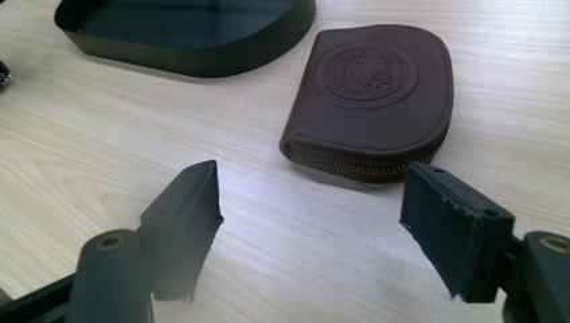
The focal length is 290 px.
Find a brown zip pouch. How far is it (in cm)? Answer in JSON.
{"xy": [367, 125], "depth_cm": 14.9}
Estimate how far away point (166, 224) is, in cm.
6.6
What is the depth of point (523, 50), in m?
0.19
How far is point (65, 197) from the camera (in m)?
0.20
